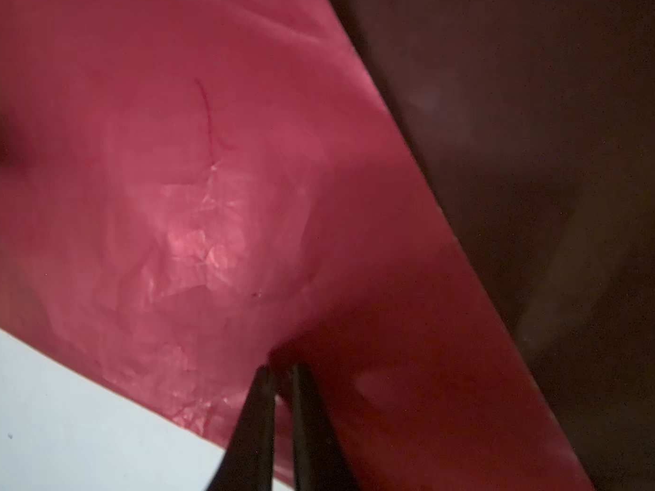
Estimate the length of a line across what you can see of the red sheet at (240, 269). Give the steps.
Real span ≈ 12.8 cm
Endpoints: (182, 425), (335, 18)
Apparent span = √((335 - 182)² + (425 - 18)²) = 435 px
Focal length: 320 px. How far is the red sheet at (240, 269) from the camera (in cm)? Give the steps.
Depth = focal length × real span / apparent span = 320 × 12.8 / 435 = 9.4 cm
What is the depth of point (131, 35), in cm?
8.7
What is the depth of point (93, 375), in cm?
12.1
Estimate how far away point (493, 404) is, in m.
0.080
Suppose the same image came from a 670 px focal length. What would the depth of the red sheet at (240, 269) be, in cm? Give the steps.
Depth = focal length × real span / apparent span = 670 × 12.8 / 435 = 19.7 cm
